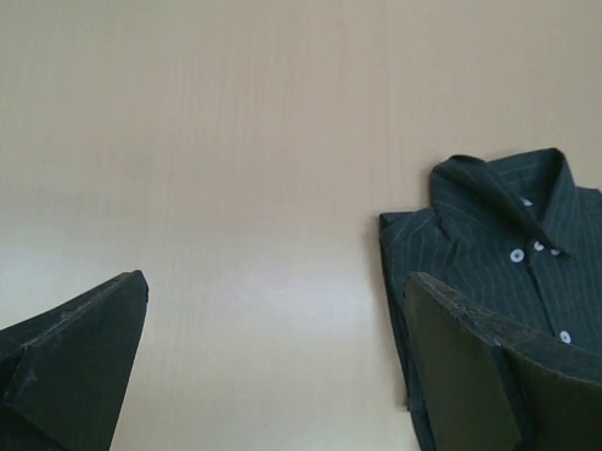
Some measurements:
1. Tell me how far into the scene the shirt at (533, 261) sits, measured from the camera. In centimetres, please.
About 42.1 centimetres
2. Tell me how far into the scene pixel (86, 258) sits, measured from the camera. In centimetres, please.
About 30.7 centimetres
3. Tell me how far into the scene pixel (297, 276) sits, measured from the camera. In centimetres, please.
About 36.5 centimetres
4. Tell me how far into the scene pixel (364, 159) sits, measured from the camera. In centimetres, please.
About 41.7 centimetres
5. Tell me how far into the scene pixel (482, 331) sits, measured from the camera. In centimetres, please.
About 9.4 centimetres
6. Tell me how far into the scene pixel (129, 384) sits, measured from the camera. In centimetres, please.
About 30.0 centimetres
